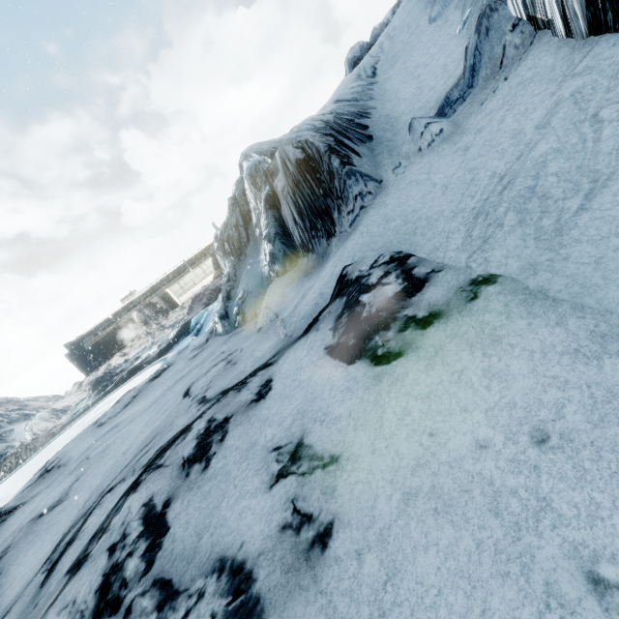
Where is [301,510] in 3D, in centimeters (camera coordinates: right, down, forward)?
(-6, 139, 214)

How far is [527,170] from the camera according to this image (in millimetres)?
3211

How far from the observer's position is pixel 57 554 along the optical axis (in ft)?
13.5

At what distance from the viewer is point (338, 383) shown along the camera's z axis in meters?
3.08

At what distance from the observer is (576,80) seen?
3.28 m

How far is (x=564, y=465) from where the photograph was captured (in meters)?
1.50

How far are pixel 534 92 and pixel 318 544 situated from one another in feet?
17.2

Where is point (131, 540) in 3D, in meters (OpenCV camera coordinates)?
(-1.56, 2.02, 2.71)

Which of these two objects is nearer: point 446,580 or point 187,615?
point 446,580

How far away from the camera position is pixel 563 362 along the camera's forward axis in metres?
1.90

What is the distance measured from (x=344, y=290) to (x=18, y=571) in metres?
7.06

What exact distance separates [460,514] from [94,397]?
2653 cm

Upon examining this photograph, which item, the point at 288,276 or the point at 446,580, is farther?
the point at 288,276

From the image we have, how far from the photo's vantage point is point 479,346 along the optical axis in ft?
7.90

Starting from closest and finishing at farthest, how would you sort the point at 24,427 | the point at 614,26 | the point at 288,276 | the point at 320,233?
the point at 614,26
the point at 320,233
the point at 288,276
the point at 24,427

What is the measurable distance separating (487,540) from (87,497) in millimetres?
7150

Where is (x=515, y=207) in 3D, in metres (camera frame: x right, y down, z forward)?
(2.06, -1.02, 3.11)

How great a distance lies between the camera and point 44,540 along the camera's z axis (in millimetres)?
5523

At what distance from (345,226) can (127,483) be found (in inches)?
228

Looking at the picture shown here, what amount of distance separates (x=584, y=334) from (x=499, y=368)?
1.71 ft

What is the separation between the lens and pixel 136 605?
7.09ft

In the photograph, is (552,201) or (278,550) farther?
(552,201)

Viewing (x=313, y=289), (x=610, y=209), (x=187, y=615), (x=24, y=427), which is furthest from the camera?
(x=24, y=427)
